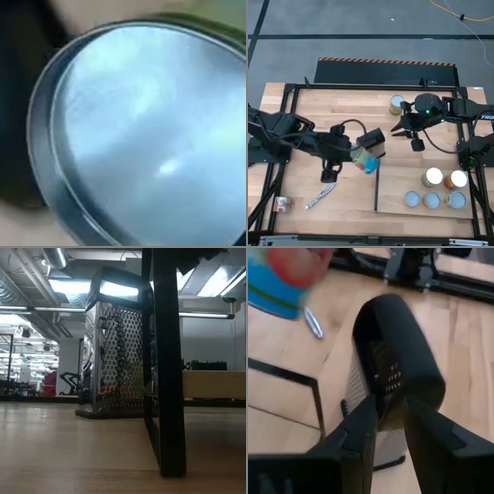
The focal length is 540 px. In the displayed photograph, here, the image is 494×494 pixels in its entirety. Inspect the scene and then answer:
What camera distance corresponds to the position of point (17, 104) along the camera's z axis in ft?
0.646

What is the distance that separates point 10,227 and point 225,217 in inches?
13.11

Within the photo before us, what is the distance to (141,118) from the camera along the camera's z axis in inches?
5.00

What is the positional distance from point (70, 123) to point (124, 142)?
0.51 inches

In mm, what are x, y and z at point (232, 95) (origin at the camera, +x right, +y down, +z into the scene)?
(24, -6, 119)

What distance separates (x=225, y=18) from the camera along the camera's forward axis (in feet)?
0.350

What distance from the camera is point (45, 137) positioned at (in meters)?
0.130

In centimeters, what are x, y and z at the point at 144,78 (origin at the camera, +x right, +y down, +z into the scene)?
(0.5, -1.0, 12.3)

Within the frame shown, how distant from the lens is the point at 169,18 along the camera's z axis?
0.106 m

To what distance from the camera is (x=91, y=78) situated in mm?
125

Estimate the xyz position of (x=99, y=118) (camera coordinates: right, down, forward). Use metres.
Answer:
(-0.005, -0.001, 0.129)

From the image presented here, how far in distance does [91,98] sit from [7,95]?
7.7cm

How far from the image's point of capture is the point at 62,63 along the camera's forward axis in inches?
4.79

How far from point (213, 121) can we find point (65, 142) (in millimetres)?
34

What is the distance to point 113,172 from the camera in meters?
0.132

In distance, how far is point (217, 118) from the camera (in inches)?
4.80
